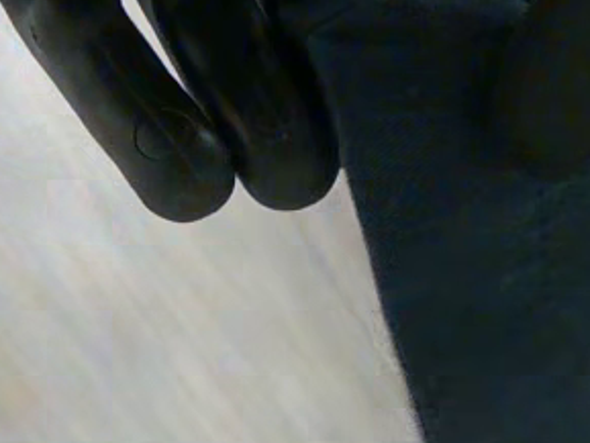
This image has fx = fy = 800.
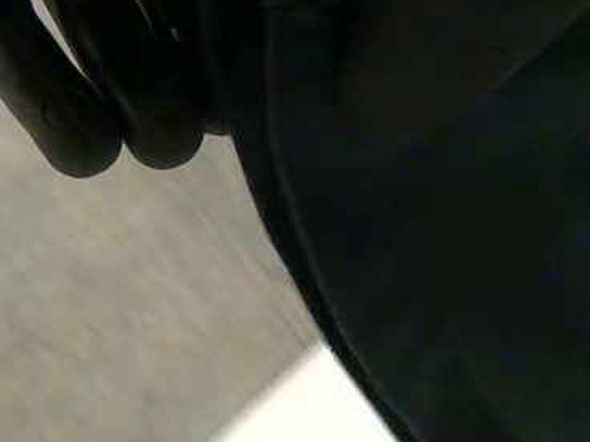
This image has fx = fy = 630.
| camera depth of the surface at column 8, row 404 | 739 mm |
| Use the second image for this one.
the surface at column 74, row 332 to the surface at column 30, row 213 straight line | 156 mm |
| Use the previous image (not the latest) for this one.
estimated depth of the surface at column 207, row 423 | 606 mm |
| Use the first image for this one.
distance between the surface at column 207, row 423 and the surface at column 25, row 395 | 130 mm |
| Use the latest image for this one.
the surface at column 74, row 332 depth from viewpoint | 763 mm |
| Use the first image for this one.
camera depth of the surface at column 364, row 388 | 630 mm |
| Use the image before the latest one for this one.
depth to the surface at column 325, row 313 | 636 mm |
